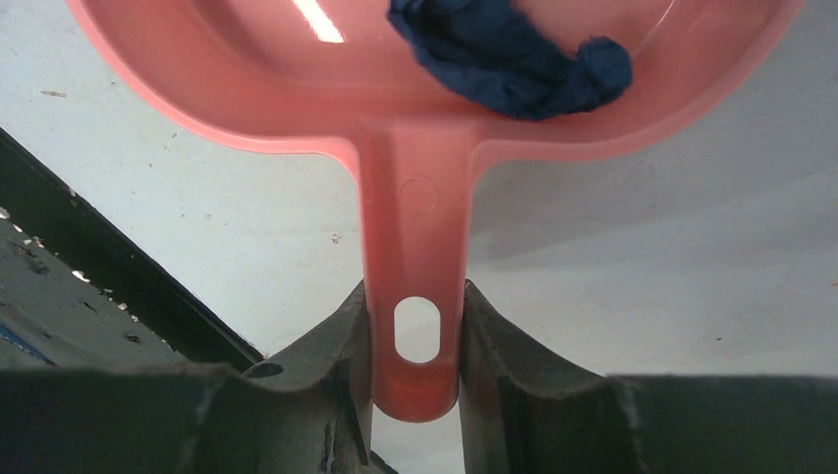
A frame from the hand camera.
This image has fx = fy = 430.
Query: To grasp the dustpan handle at (414, 170), what opening width is needed?
Result: 2.5 cm
